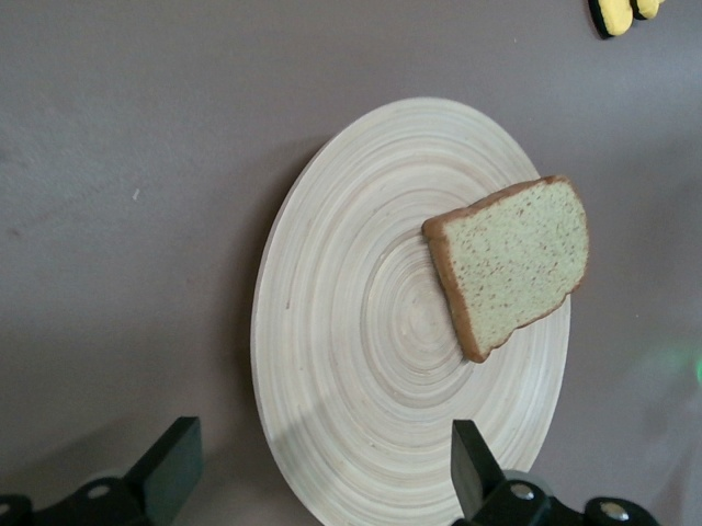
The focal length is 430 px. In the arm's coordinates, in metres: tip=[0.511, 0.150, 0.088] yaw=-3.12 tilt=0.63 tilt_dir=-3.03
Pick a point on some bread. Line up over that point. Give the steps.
Bread: pixel (508, 252)
Spot straight below the gripper: (271, 394)
Gap right in the image ≈ 0.195 m
Gap up in the image ≈ 0.067 m
Image right, in the arm's axes = (cos(yaw), sin(yaw)) = (cos(-3.12), sin(-3.12)) = (-1.000, -0.022)
Image up, in the arm's axes = (-sin(yaw), cos(yaw)) = (0.022, -1.000)
Move = gap right × image right + gap up × image up = 0.195 × (-1.000, -0.022) + 0.067 × (0.022, -1.000) = (-0.194, -0.071) m
New position = tip + move = (0.511, 0.150) + (-0.194, -0.071) = (0.317, 0.079) m
Distance to move = √((-0.194)² + (-0.071)²) = 0.207 m
Already lined up (within 0.02 m)? 0.207 ≥ 0.02, so no
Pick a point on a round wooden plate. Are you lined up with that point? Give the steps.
Round wooden plate: pixel (364, 380)
Spot straight below the gripper: (271, 394)
Gap right in the image ≈ 0.075 m
Gap up in the image ≈ -0.013 m (measured parallel to the ground, though from here the point appears above the landing spot)
Image right, in the arm's axes = (cos(yaw), sin(yaw)) = (cos(-3.12), sin(-3.12)) = (-1.000, -0.022)
Image up, in the arm's axes = (-sin(yaw), cos(yaw)) = (0.022, -1.000)
Move = gap right × image right + gap up × image up = 0.075 × (-1.000, -0.022) + (-0.013) × (0.022, -1.000) = (-0.075, 0.011) m
New position = tip + move = (0.511, 0.150) + (-0.075, 0.011) = (0.436, 0.161) m
Distance to move = √((-0.075)² + 0.011²) = 0.076 m
Lined up (within 0.02 m)? 0.076 ≥ 0.02, so no
